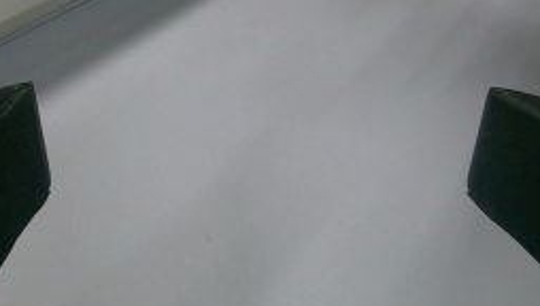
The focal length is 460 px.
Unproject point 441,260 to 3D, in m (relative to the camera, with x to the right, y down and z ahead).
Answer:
(0.073, 0.046, 0.210)

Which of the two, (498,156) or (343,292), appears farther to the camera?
(343,292)

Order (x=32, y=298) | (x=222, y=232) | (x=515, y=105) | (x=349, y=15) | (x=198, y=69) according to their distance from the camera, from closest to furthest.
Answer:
(x=515, y=105)
(x=32, y=298)
(x=222, y=232)
(x=198, y=69)
(x=349, y=15)

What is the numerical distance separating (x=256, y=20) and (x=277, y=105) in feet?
0.223

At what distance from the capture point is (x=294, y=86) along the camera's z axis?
0.831 feet

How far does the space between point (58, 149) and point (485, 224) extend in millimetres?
200

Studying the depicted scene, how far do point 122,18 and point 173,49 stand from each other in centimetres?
4.0

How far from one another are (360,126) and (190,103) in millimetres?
89

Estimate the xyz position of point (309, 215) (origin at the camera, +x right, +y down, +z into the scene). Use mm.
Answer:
(17, 27, 209)

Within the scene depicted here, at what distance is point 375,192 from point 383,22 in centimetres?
13.1

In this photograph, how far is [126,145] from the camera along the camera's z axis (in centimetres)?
21.1

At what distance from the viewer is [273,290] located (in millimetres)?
187

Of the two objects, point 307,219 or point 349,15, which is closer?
point 307,219

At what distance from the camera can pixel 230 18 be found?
0.909 feet

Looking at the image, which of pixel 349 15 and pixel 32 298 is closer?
pixel 32 298

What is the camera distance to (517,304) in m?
0.205

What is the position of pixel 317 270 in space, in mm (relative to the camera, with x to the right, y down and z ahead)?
(19, 48, 196)

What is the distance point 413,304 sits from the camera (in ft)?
0.642

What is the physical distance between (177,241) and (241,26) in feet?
0.465

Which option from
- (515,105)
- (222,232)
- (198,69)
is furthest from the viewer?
(198,69)

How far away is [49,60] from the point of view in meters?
0.231

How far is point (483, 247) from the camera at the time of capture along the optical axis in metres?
0.218

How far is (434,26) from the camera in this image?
0.309 metres
